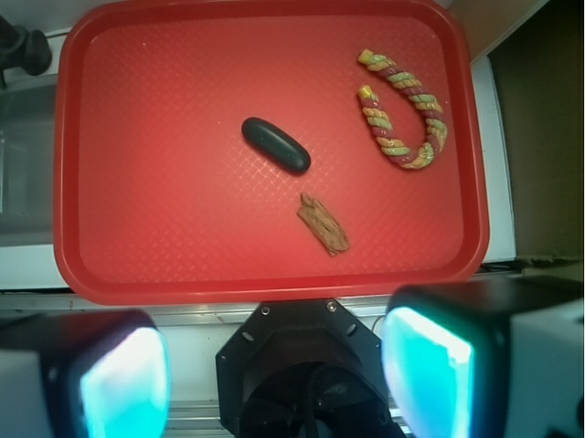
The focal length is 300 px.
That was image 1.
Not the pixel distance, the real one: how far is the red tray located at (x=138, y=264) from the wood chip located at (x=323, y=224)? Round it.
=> 18 centimetres
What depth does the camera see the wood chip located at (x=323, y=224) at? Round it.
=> 28 centimetres
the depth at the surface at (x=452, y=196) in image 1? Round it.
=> 29 centimetres
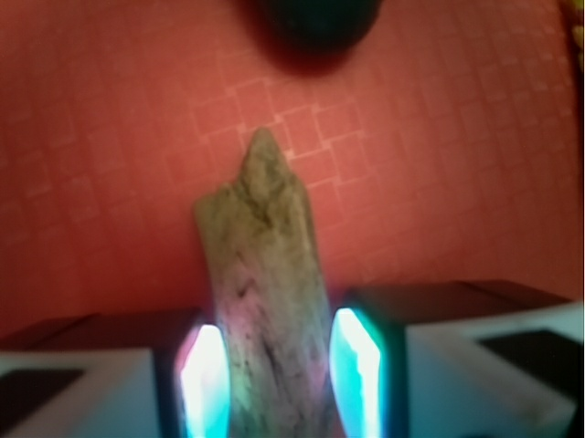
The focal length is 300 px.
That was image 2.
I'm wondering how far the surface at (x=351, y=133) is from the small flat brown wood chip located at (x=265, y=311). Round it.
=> 4 centimetres
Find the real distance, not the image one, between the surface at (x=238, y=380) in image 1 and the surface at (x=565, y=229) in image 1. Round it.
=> 32 centimetres
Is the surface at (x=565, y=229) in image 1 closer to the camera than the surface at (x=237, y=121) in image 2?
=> no
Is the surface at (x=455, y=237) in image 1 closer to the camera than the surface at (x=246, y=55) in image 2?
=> no
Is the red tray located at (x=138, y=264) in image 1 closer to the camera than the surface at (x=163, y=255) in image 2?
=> no
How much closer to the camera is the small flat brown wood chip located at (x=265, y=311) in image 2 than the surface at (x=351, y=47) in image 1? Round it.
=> 24 centimetres
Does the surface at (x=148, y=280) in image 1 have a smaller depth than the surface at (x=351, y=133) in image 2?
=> no
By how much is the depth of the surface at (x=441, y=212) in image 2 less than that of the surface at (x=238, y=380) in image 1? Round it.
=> 20 centimetres
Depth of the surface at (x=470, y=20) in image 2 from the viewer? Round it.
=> 7 centimetres
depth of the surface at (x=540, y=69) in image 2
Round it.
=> 7 centimetres
